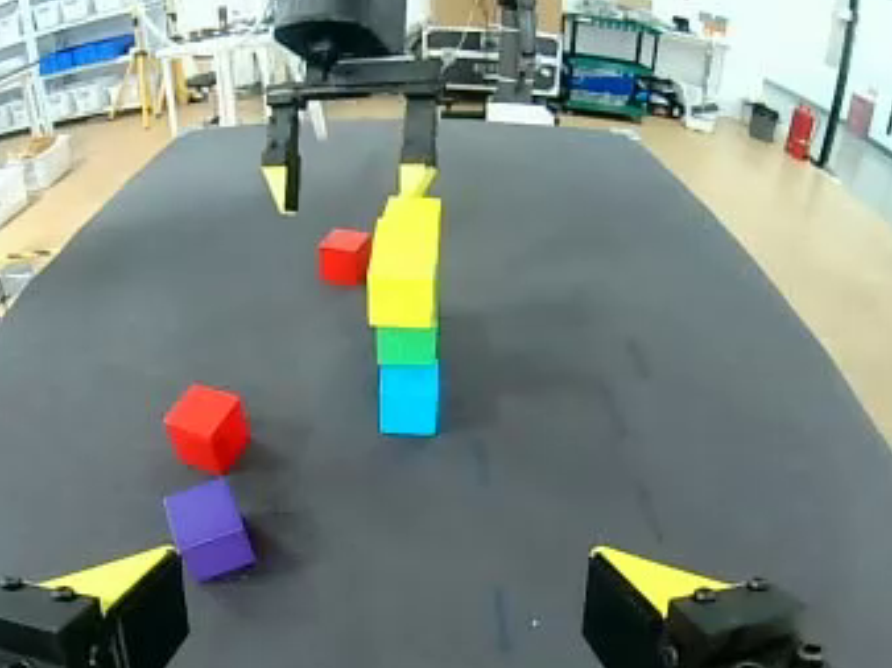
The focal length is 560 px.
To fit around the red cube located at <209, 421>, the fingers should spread 4.0 centimetres.
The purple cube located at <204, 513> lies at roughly 21.7 centimetres from the camera.
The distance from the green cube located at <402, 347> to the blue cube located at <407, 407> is 3.3 centimetres.
